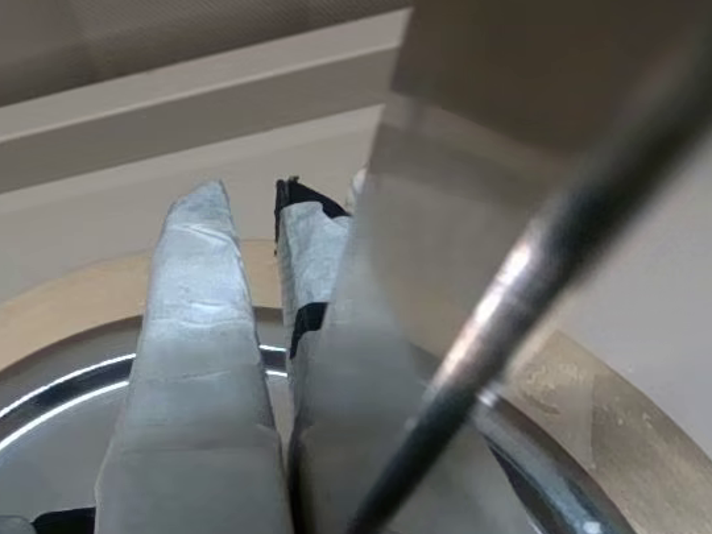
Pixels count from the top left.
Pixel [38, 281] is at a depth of 10 in.
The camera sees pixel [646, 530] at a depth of 9 in.
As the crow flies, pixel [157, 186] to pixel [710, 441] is 7 in.
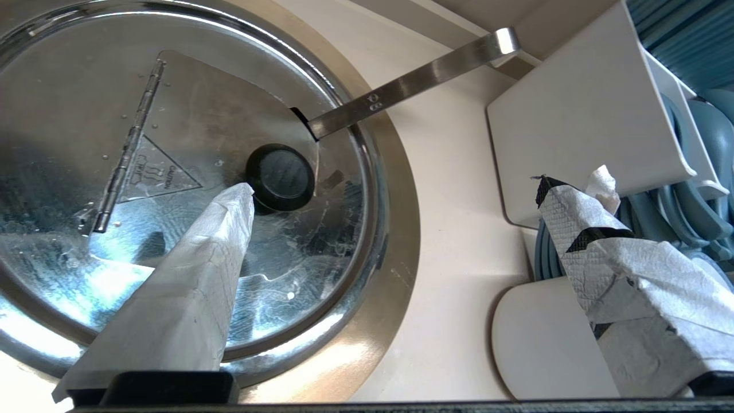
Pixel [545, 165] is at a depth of 12 in.
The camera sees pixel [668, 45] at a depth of 11 in.
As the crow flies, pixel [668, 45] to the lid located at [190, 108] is 13 in.
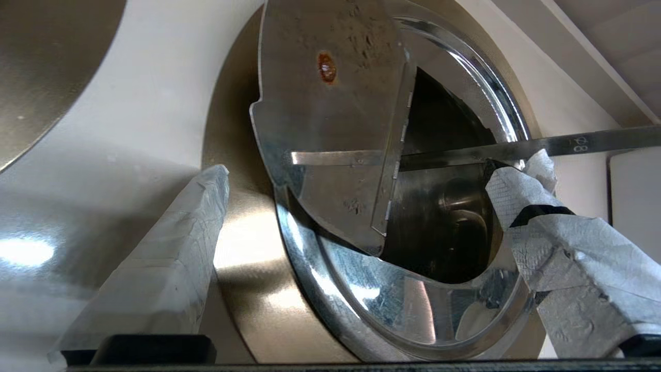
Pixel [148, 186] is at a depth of 5 in.
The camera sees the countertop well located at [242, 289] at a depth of 6 in.
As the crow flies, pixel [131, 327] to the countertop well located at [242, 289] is 3 in.
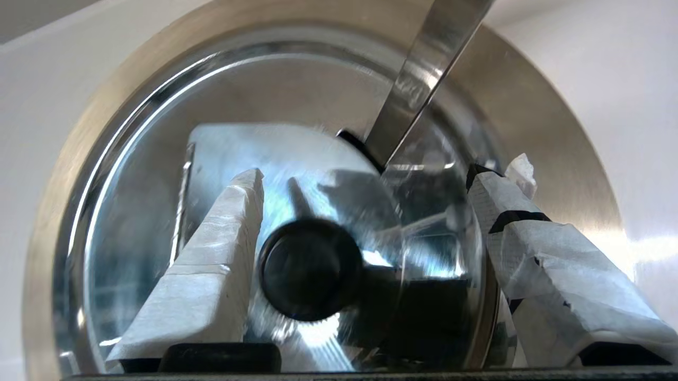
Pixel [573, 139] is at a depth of 5 in.
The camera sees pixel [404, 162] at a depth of 4 in.
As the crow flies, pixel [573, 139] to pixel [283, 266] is 5 in.
